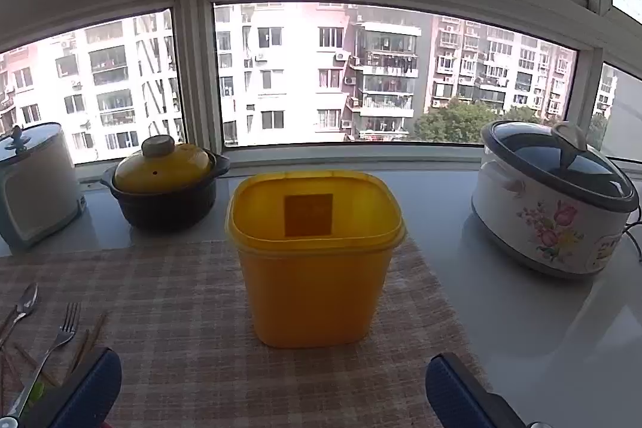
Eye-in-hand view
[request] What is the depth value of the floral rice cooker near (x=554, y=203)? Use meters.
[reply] About 0.35 m from the camera.
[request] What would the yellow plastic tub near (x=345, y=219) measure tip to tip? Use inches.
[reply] Maybe 7 in.
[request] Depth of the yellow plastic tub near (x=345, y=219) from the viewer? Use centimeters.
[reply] Depth: 37 cm.
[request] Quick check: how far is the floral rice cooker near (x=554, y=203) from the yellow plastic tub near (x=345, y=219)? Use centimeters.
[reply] Roughly 27 cm.
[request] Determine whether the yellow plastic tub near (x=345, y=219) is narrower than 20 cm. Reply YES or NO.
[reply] YES
